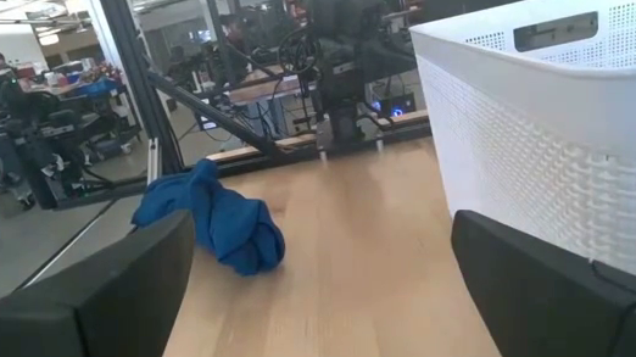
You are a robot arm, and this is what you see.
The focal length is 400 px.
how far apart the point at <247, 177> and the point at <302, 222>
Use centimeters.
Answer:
25.5 centimetres
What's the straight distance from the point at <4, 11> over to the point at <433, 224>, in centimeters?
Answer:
582.7 centimetres
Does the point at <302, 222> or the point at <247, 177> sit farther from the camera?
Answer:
The point at <247, 177>
